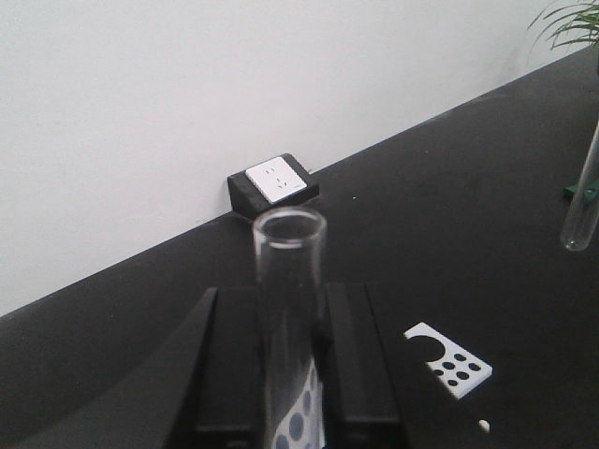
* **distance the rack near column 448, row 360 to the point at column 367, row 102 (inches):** 29.7
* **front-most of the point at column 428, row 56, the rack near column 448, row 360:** rack near column 448, row 360
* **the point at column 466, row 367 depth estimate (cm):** 35.8
